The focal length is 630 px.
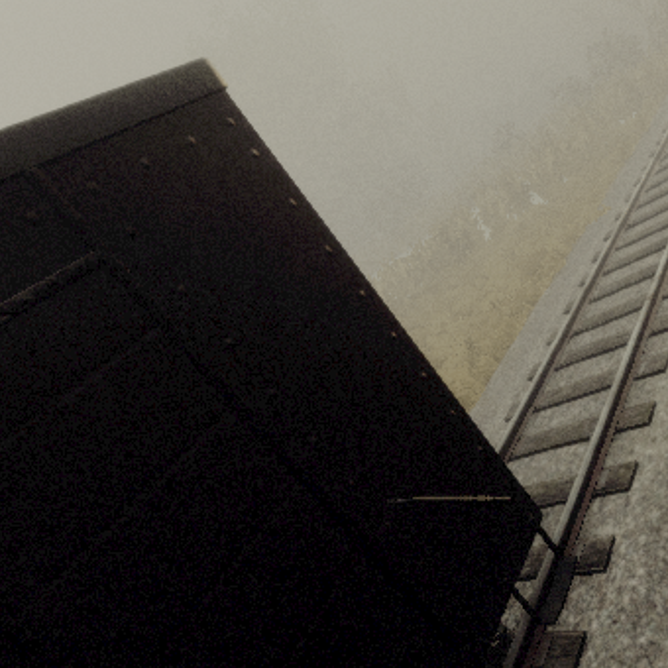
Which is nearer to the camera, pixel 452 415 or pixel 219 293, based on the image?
pixel 219 293

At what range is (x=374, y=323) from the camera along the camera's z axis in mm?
4020

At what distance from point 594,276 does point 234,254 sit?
916cm

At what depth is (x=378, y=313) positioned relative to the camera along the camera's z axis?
4.07 metres

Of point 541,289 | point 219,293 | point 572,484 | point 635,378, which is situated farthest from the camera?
point 541,289

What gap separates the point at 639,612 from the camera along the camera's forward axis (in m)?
4.48

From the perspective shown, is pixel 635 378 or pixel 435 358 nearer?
pixel 635 378

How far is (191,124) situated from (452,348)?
1156cm

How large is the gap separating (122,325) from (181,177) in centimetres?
93

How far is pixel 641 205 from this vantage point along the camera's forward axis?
43.5 feet

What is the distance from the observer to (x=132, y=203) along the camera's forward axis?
3309mm

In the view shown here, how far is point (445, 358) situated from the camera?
1467cm

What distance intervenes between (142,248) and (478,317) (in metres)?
12.9

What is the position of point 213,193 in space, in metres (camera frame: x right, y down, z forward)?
(-0.61, -0.72, 3.63)

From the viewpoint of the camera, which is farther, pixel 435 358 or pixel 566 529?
pixel 435 358

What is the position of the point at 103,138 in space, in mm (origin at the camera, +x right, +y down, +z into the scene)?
(-1045, -889, 3306)

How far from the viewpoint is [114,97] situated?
3413 mm

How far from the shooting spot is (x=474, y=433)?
4238 mm

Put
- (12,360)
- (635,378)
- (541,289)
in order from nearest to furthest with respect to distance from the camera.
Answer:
1. (12,360)
2. (635,378)
3. (541,289)

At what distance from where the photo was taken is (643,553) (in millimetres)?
4941

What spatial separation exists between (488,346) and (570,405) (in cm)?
534
